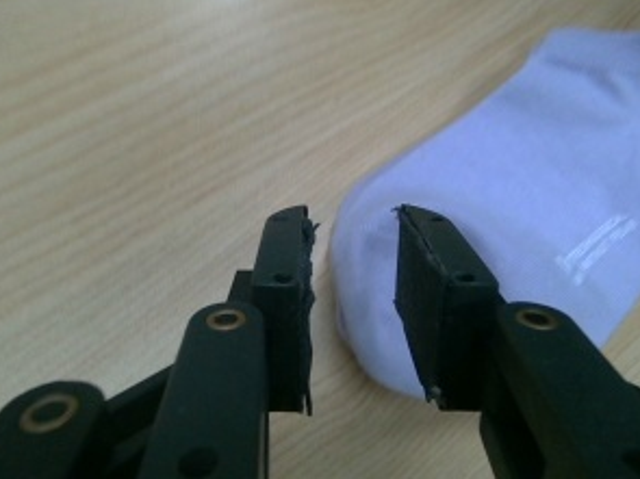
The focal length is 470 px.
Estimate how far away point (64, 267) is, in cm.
13.7
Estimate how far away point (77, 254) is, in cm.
13.9
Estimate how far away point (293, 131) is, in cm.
16.9
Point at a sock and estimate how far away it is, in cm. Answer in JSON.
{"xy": [604, 157], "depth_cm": 17.5}
